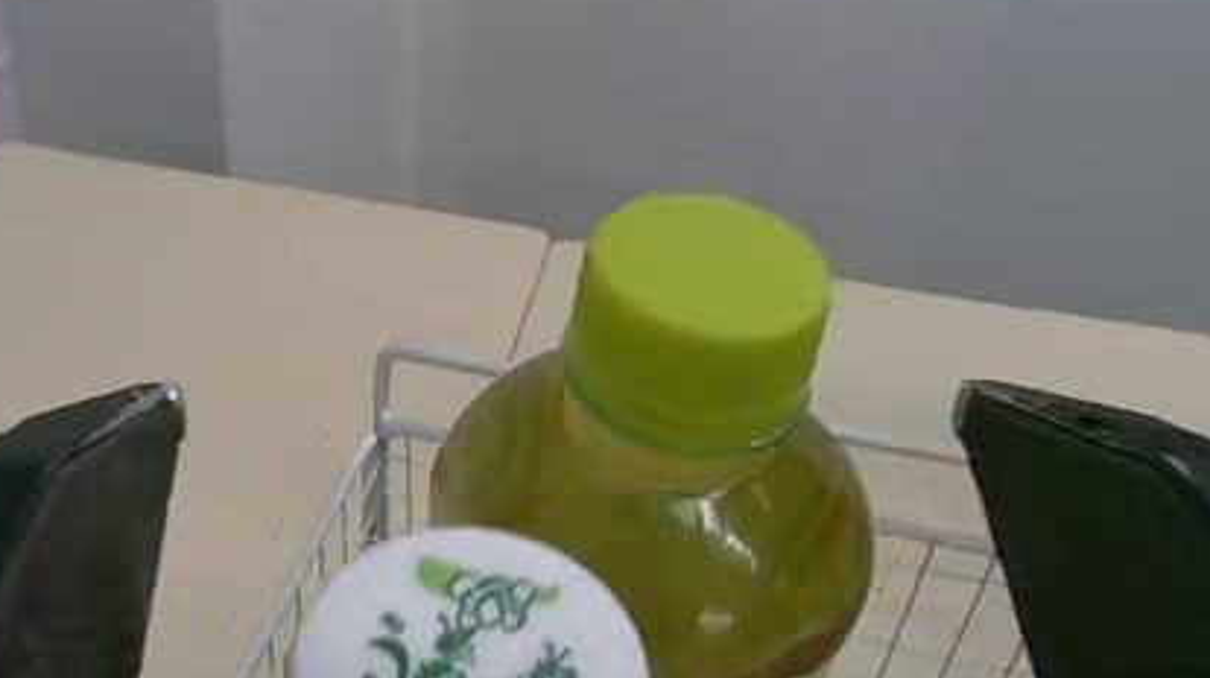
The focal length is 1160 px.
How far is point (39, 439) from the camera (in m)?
0.080
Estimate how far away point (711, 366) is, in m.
0.127
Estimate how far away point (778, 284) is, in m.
0.130
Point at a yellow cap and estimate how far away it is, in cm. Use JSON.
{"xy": [699, 299], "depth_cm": 12.8}
